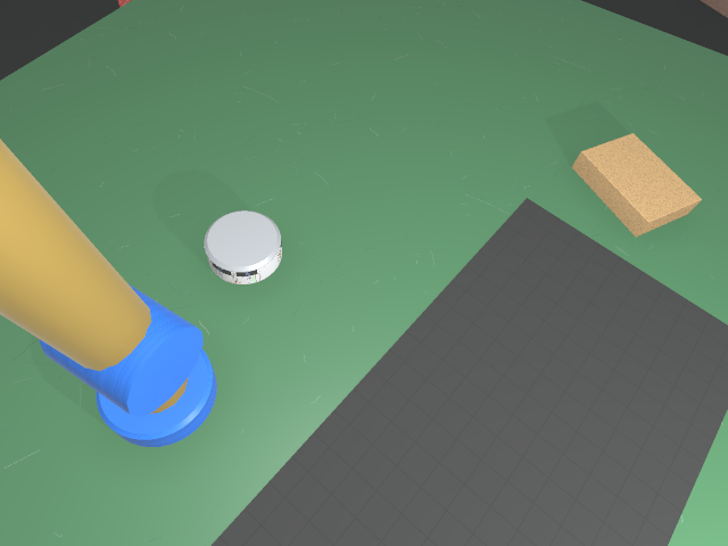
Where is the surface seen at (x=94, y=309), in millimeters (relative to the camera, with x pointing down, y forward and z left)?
(22, 306, 160)

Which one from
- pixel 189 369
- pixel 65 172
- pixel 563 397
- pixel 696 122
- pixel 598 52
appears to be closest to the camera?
pixel 189 369

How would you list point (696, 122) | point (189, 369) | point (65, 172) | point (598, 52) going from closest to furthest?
1. point (189, 369)
2. point (65, 172)
3. point (696, 122)
4. point (598, 52)

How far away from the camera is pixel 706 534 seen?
19.10 inches

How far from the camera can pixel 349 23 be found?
0.870 meters

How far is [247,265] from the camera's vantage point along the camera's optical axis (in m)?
0.558

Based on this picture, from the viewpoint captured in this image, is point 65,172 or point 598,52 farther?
point 598,52

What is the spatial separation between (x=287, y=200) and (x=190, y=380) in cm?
26.6

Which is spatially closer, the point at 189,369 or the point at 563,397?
the point at 189,369

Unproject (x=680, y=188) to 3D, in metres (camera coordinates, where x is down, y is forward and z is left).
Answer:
(-0.112, 0.682, -0.420)

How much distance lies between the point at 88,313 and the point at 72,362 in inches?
3.95

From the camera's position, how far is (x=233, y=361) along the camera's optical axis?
1.757 ft

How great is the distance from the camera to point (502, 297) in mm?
605

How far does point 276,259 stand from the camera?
1.913 feet

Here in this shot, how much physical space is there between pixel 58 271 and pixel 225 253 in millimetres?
299

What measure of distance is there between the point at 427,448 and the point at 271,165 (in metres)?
0.408

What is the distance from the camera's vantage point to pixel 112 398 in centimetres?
37.8

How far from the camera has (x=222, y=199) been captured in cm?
64.7

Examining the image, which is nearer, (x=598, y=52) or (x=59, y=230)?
(x=59, y=230)

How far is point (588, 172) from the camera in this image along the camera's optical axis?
27.76 inches

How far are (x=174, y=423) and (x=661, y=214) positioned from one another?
0.618 meters

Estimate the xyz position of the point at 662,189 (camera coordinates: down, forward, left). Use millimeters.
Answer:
(-110, 678, -394)

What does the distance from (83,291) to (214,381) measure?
0.233 m
